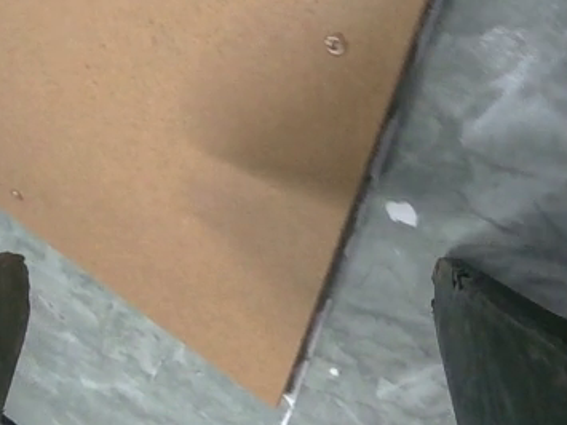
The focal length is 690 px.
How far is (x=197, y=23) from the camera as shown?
150 millimetres

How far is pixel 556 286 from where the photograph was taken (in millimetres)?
140

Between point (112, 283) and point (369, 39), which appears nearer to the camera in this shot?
point (369, 39)

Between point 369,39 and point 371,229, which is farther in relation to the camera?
point 371,229

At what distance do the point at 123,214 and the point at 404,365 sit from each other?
90 millimetres

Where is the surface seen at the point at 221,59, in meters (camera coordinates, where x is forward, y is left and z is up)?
(0.152, 0.014, 0.034)

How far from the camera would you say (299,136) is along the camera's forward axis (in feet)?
0.494

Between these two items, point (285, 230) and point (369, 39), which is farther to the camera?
point (285, 230)

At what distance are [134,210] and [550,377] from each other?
0.439 feet

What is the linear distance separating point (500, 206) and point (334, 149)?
0.116 ft

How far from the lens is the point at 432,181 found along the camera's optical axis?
14.4 centimetres

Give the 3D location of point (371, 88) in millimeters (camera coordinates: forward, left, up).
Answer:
(134, -17, 24)

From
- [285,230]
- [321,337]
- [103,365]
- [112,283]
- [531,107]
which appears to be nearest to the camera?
[531,107]

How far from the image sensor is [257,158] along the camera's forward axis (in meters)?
0.161

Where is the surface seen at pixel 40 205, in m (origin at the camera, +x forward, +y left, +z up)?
(0.228, 0.081, 0.003)

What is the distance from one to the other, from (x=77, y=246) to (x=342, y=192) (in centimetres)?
11.2

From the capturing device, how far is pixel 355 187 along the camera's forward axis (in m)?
0.150

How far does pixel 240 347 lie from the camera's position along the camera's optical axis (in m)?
0.203

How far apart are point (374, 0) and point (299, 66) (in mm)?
23

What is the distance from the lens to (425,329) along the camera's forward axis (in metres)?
0.166

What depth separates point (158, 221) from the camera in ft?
0.638

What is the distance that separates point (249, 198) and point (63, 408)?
0.198m

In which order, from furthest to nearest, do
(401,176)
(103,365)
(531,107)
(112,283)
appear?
(103,365) > (112,283) > (401,176) > (531,107)
